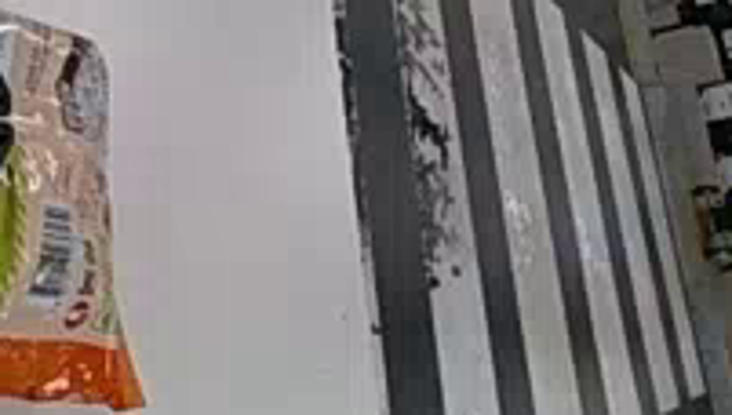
Q1. How much distance separates the camera from the spot at pixel (154, 209)? Report lengths in m.
A1. 0.4m

Q2. Give me the depth of the spot at pixel (573, 303). Report lengths in m.
A2. 3.7m

Q3. Distance from camera to the spot at pixel (577, 140) minus distance to the spot at pixel (380, 180): what is it? Report lengths in m.
A3. 2.0m

Q4. Out of the spot at pixel (478, 129) and the spot at pixel (304, 285), which is closer in?
A4. the spot at pixel (304, 285)

